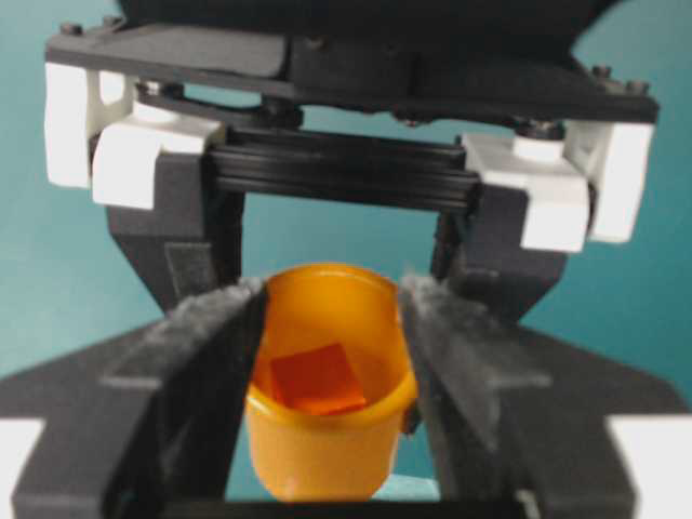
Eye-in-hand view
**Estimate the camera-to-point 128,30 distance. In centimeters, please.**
14.2 centimeters

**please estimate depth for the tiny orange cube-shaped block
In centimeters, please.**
15.9 centimeters

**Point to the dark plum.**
Dark plum not visible

